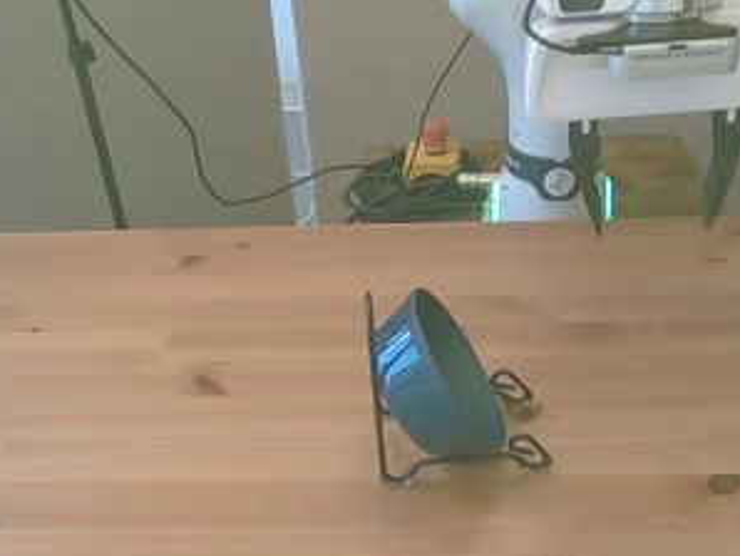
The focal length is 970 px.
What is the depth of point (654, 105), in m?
0.716
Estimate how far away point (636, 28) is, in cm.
68.8
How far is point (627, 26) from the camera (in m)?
0.691
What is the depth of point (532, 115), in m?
0.724
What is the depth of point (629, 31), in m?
0.689
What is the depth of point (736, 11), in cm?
68.3
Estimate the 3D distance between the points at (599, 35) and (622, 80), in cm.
4.1
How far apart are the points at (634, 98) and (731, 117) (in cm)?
7.6
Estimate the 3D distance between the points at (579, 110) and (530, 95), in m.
0.039
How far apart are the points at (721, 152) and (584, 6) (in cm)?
16.1
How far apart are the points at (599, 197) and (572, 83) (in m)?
0.096
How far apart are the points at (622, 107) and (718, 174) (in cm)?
9.7
